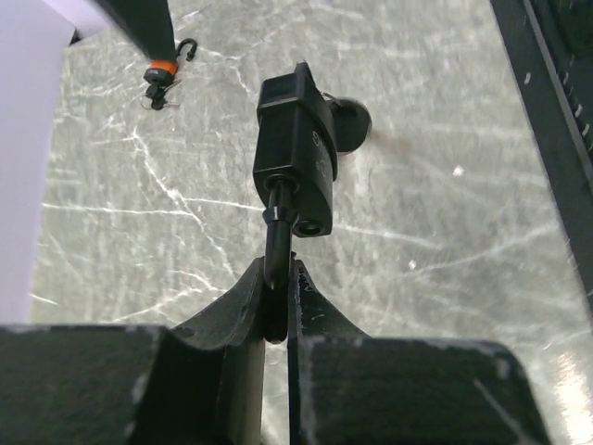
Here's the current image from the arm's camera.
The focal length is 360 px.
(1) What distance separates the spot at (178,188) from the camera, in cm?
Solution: 50.0 centimetres.
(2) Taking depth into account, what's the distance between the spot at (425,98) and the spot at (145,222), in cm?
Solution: 39.6 centimetres.
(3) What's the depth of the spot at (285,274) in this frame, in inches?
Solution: 4.7 inches.
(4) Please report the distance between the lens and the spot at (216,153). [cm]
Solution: 49.1 centimetres.
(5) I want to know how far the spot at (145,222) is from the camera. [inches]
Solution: 20.0 inches.
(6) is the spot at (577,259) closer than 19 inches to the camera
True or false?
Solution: True.
